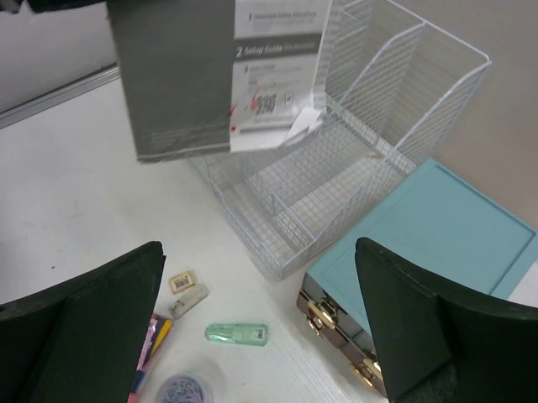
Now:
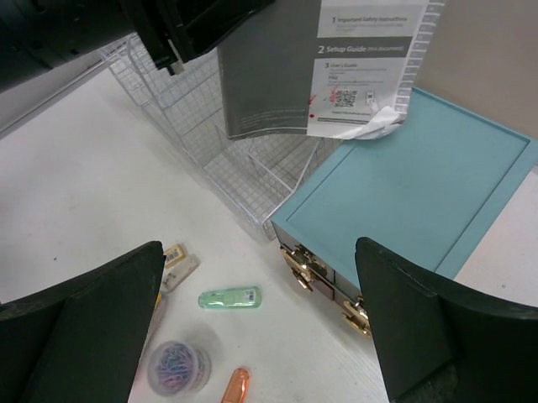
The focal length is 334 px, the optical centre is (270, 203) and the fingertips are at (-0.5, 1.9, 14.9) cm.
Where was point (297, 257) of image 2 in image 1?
[323, 309]
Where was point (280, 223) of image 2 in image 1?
[314, 275]
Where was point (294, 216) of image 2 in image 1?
[329, 270]
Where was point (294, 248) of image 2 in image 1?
[321, 300]
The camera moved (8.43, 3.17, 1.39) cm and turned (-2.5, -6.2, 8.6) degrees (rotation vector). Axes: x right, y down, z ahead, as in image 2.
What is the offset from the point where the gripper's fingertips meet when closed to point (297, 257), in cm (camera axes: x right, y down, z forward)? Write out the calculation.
Same point in image 1: (323, 309)
Lens distortion: small
With the camera's turn undone = (323, 309) rotated by (2.5, 6.2, -8.6) degrees = (374, 284)
Parallax in x = 374 - 297 = 77 px
Pixels from centre = 374 - 270 = 104 px
Depth = (focal length * move right - pixels from centre * move ahead) / parallax = (334 * 8.43 - 104 * 1.39) / 77 = (2815.62 - 144.56) / 77 = 2671.06 / 77 = 34.7 cm
Right of the camera = (x - centre x) * depth / focal length = (297 - 270) * 34.7 / 334 = 2.8 cm
Down from the camera = (y - centre y) * depth / focal length = (257 - 203) * 34.7 / 334 = 5.6 cm
From the fingertips = (right, down, depth) - fingertips = (2.8, 5.6, 34.7) - (-0.5, 1.9, 14.9) = (3.3, 3.7, 19.8) cm
If I closed now, would that point be between the fingertips? no
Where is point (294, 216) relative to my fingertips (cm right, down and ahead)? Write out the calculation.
Same point in image 1: (329, 270)
Lens distortion: small
With the camera's turn undone = (329, 270) rotated by (2.5, 6.2, -8.6) degrees = (375, 244)
Parallax in x = 375 - 294 = 81 px
Pixels from centre = 375 - 270 = 105 px
Depth = (focal length * move right - pixels from centre * move ahead) / parallax = (334 * 8.43 - 105 * 1.39) / 81 = (2815.62 - 145.95) / 81 = 2669.67 / 81 = 33.0 cm
Right of the camera = (x - centre x) * depth / focal length = (294 - 270) * 33.0 / 334 = 2.4 cm
Down from the camera = (y - centre y) * depth / focal length = (216 - 203) * 33.0 / 334 = 1.3 cm
From the fingertips = (right, down, depth) - fingertips = (2.4, 1.3, 33.0) - (-0.5, 1.9, 14.9) = (2.9, -0.6, 18.1) cm
If I closed now, would that point be between the fingertips? no
